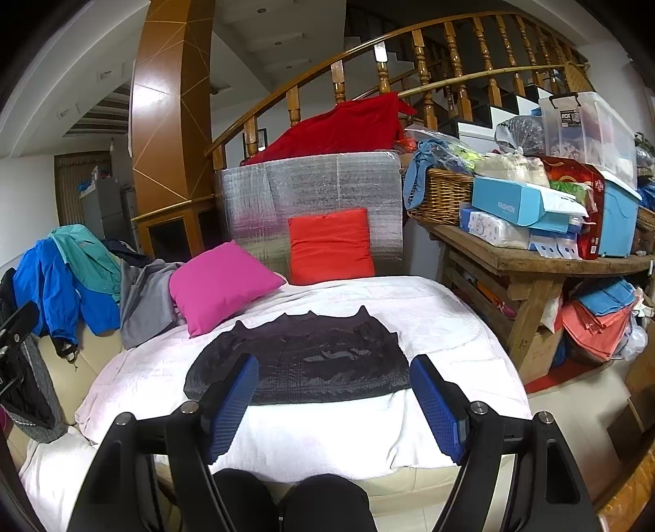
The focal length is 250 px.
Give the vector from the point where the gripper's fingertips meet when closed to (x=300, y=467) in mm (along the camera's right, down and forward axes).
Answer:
(-59, 293, 249)

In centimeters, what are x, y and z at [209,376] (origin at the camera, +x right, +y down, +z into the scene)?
(-29.1, 20.8, 52.4)

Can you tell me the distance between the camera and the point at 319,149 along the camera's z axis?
1159 mm

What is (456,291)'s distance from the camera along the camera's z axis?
51.30 inches

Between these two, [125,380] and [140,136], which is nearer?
[125,380]

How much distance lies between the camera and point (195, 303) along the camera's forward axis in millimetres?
804

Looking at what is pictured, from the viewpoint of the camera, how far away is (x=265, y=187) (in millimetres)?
1233

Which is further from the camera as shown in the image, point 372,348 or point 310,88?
point 310,88

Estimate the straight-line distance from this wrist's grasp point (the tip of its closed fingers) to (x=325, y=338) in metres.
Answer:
0.494

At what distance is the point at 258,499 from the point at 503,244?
32.23 inches

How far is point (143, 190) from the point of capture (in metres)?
1.018

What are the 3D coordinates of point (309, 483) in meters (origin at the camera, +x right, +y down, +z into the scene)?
(-0.036, 0.314, 0.316)

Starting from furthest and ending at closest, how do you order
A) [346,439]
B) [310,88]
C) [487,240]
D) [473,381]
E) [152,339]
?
1. [310,88]
2. [152,339]
3. [487,240]
4. [473,381]
5. [346,439]

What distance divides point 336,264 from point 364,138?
0.681 m

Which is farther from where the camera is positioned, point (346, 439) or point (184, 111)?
point (184, 111)

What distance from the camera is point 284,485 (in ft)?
1.169

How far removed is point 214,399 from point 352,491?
1.204 ft

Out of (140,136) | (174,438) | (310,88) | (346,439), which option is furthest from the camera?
(310,88)

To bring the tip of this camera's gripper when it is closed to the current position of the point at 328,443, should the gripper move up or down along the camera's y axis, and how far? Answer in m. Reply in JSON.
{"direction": "down", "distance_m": 0.258}

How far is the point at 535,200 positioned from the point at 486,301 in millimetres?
575

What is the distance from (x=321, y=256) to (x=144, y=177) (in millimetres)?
1092

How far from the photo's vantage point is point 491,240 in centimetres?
62.1

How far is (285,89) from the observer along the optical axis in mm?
1044

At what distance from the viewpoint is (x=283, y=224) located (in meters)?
1.328

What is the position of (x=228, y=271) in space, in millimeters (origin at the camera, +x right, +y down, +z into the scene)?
(-392, -67, 896)

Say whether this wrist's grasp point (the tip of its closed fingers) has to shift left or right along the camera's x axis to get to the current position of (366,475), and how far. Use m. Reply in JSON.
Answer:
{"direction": "right", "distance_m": 0.060}

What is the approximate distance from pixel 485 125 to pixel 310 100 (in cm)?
363.4
